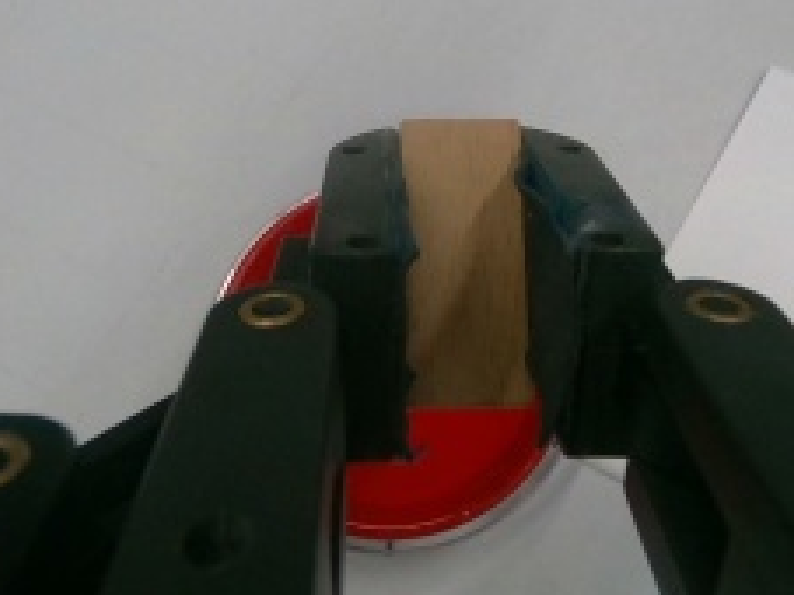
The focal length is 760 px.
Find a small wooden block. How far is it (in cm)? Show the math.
Pixel: (459, 152)
Edges: (457, 121), (472, 405)
Apparent size = √((472 − 457)² + (405 − 121)²) = 284 px
Real size ≈ 4.0 cm
Depth = focal length × real size ÷ apparent size = 760 × 4.0 ÷ 284 = 10.7 cm
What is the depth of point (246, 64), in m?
0.199
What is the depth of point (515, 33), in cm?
19.7
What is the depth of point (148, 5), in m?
0.207
